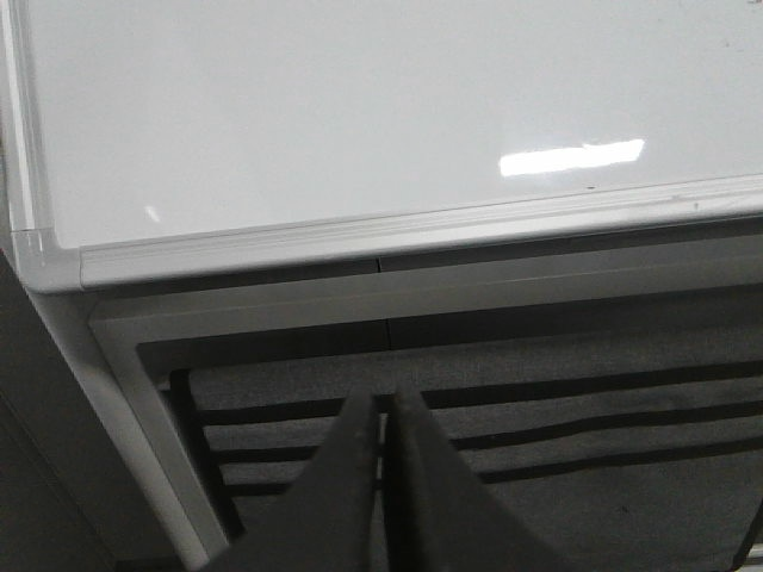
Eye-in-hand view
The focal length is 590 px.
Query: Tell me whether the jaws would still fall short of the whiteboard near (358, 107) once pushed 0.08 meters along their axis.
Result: Yes
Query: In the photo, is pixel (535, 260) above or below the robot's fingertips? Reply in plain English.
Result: In the photo, pixel (535, 260) is above the robot's fingertips.
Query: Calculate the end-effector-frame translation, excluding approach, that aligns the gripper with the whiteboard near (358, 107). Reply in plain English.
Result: That's 0.008 meters to the left and 0.044 meters up.
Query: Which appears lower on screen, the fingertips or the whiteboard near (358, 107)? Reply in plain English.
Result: In the picture, the fingertips appear lower than the whiteboard near (358, 107).
